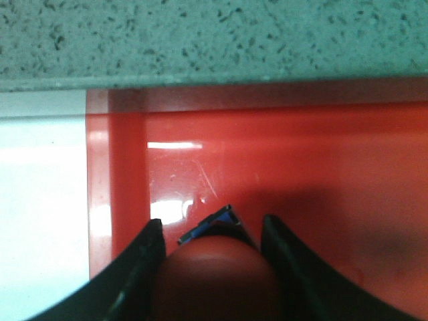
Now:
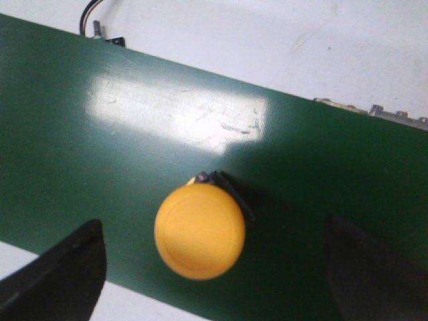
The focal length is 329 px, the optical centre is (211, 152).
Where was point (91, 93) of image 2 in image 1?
out of view
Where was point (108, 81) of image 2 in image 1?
out of view
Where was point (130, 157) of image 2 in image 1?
out of view
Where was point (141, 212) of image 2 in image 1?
out of view
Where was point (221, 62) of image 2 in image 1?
out of view
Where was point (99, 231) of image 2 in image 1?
on the gripper
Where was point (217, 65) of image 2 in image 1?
out of view
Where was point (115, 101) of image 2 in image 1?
out of view
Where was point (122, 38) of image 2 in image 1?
out of view
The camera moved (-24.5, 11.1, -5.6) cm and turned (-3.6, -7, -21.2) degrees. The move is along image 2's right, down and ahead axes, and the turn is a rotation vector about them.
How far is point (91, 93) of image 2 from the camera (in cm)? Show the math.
In image 1: out of view, so can't triangulate
Depth by eye ≈ 22.2 cm
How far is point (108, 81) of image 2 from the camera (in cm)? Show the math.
In image 1: out of view, so can't triangulate
Depth by eye ≈ 22.1 cm
